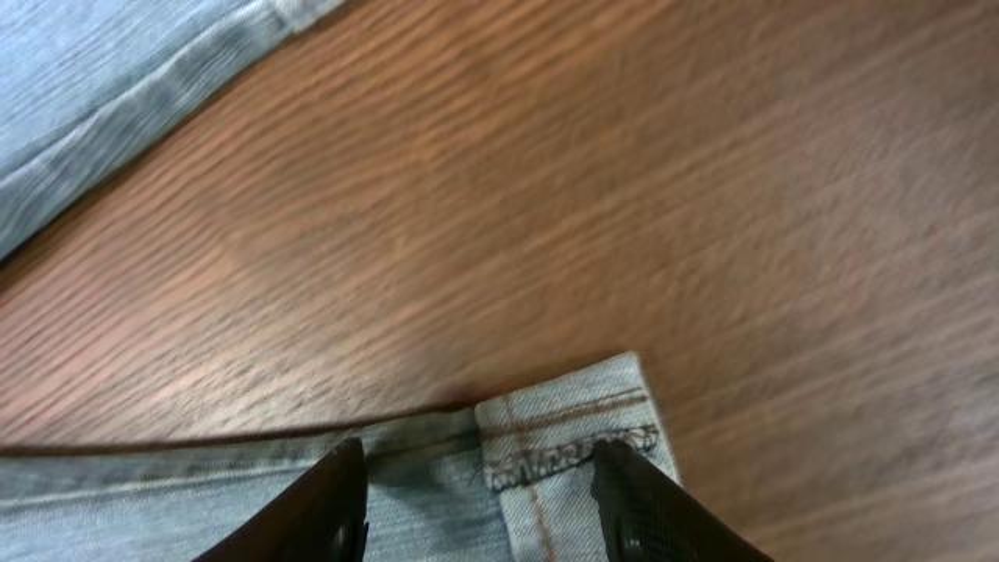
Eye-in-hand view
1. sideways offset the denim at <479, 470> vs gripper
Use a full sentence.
The side offset from the fingertips to the denim at <479, 470> works out to 3 mm left.
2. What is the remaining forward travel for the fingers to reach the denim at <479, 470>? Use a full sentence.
Measured along the approach axis, the fingertips are short of the denim at <479, 470> by 10 mm.
